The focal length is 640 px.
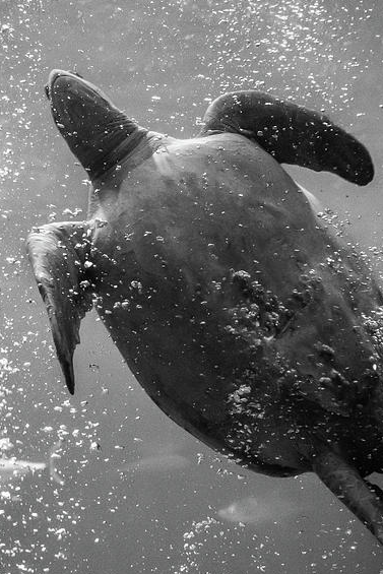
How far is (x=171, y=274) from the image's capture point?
294 cm

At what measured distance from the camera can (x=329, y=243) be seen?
127 inches

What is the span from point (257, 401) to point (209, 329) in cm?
40

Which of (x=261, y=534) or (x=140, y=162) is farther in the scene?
(x=261, y=534)

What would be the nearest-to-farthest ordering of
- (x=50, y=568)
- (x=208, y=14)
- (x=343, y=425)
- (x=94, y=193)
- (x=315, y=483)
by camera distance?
(x=343, y=425), (x=94, y=193), (x=208, y=14), (x=315, y=483), (x=50, y=568)

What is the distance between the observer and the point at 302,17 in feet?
30.1

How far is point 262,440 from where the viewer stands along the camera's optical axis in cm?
303

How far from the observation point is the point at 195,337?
9.63 ft

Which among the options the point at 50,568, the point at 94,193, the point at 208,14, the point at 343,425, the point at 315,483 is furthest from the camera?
the point at 50,568

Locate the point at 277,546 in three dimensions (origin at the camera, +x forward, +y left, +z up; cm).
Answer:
(1723, -239, -718)

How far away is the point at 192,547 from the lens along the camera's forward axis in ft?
61.3

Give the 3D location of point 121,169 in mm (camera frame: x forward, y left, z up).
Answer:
(3454, 364, 613)

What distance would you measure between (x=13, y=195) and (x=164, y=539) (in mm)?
12182

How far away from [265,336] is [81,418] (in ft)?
61.6

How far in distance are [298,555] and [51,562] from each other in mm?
8055

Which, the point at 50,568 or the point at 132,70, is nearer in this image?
the point at 132,70

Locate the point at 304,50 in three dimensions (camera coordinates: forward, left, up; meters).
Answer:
(9.66, -1.67, 3.47)

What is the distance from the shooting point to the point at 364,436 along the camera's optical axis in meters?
2.94

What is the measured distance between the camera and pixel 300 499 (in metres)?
16.4

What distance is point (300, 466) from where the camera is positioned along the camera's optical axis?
3104mm

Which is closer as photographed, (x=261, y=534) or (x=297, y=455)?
(x=297, y=455)

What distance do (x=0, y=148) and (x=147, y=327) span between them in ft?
28.6

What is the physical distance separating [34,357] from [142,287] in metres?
16.5
